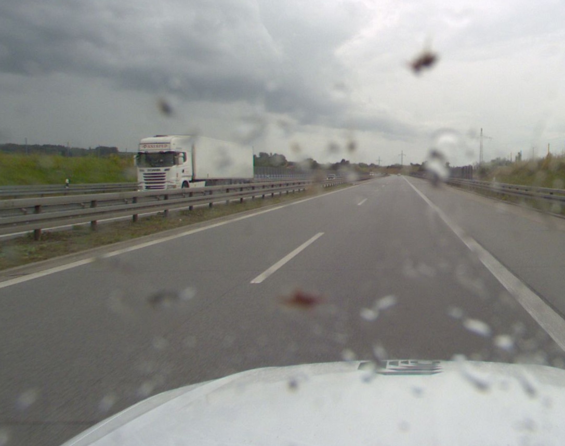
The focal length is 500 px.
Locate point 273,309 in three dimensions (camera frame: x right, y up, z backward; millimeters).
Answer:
(-27, -954, -6023)

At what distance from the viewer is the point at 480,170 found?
5199 cm

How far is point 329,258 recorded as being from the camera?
30.3 feet

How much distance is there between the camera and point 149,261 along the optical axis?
9.85 metres

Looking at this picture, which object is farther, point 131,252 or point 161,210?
point 161,210

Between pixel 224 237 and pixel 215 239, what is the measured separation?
0.33 meters

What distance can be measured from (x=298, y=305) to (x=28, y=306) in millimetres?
3172

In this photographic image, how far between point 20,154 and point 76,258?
31.5 metres

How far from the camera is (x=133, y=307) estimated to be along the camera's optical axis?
649cm

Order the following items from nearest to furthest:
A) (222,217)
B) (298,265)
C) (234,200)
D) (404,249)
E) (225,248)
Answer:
1. (298,265)
2. (404,249)
3. (225,248)
4. (222,217)
5. (234,200)

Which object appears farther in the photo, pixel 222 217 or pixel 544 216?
pixel 222 217

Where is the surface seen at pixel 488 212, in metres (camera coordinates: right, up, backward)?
(7.65, 0.30, -17.53)

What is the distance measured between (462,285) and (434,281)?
43 cm

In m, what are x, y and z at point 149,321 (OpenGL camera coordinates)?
(-1.30, -0.99, -5.87)

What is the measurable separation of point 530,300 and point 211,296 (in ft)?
12.9

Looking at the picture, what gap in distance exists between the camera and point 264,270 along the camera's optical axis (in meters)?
8.43

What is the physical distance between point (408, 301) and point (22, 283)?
222 inches

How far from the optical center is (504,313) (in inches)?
205

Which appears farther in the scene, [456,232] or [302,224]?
[302,224]

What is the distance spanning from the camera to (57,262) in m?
10.8

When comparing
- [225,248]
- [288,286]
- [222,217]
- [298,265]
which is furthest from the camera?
[222,217]

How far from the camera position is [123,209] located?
14872mm

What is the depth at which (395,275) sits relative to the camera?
24.5 feet
